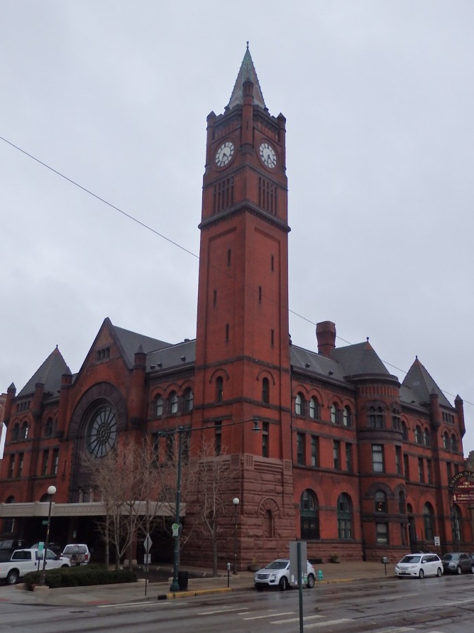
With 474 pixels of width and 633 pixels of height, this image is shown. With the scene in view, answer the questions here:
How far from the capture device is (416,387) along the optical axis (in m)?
69.1

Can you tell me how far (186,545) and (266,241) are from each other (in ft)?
75.8

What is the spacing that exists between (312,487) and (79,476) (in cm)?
2119

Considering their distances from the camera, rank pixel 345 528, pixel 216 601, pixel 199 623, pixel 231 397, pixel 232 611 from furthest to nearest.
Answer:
pixel 345 528 → pixel 231 397 → pixel 216 601 → pixel 232 611 → pixel 199 623

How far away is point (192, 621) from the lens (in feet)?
57.4

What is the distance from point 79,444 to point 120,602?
3291 centimetres

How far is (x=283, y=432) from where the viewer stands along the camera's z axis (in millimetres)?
43690

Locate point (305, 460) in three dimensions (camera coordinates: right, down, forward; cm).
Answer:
(537, 1129, 4750)

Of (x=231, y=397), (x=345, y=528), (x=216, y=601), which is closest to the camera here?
(x=216, y=601)

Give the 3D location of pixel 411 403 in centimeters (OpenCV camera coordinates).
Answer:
(1804, 904, 6287)

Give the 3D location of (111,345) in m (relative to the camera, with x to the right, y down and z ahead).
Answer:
(-11.22, 2.61, 54.41)

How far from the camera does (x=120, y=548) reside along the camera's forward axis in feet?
145

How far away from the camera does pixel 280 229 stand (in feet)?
161

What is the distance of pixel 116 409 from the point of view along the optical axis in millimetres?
51820

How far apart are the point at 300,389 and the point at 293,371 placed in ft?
6.40

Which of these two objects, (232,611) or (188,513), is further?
(188,513)

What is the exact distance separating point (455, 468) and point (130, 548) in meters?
44.1

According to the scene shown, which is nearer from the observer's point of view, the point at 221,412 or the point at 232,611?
the point at 232,611

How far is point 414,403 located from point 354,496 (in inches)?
628

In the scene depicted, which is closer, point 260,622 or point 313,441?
point 260,622

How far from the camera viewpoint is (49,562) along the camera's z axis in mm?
32721

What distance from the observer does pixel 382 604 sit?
2196cm

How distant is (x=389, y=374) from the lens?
55908 mm
